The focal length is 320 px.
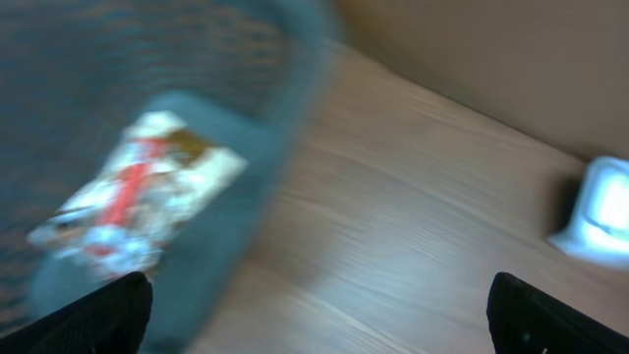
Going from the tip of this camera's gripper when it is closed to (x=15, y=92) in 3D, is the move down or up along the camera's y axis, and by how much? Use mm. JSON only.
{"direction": "up", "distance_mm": 118}

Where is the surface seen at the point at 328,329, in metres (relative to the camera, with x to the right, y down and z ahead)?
(0.018, 0.210, 0.439)

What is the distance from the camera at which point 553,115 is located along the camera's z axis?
0.469m

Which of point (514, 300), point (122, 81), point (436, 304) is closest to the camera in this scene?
point (514, 300)

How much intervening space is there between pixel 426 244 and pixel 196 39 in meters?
0.454

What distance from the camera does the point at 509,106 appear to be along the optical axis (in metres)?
0.499

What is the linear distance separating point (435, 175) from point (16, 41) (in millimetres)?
535

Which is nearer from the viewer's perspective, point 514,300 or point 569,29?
point 514,300

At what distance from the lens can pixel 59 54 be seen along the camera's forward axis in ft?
1.116

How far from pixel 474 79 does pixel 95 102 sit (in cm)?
53.0

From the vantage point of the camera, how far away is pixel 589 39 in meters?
0.355

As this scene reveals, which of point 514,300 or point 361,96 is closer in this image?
point 514,300

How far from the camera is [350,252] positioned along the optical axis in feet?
1.533

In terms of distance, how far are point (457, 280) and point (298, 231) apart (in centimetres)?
24.3

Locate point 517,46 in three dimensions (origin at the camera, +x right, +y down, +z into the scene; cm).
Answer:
(25.9, -16.8, 40.5)

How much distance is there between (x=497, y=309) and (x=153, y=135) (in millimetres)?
485

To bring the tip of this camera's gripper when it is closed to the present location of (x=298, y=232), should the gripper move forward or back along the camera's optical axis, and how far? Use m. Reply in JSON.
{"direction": "forward", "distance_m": 0.377}

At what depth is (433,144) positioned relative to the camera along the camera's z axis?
517 millimetres

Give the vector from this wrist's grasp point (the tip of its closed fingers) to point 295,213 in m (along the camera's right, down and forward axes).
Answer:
(-0.030, 0.020, 0.384)

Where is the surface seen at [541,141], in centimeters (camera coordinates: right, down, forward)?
(37.4, -6.1, 52.5)

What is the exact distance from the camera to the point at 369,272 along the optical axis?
1.511ft

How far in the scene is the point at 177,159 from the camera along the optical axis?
1.467ft

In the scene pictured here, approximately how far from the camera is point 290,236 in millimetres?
470

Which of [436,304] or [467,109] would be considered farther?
[467,109]

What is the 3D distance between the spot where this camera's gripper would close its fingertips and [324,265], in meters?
0.378

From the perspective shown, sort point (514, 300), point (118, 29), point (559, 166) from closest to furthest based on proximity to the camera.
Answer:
point (514, 300) → point (118, 29) → point (559, 166)

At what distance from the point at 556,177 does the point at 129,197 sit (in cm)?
64.4
